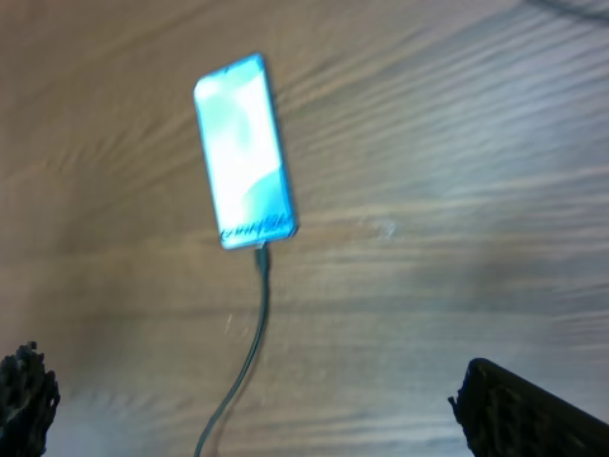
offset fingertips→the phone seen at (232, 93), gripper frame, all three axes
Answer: Move the gripper 2.9 cm to the left, 2.8 cm up and 30.1 cm forward.
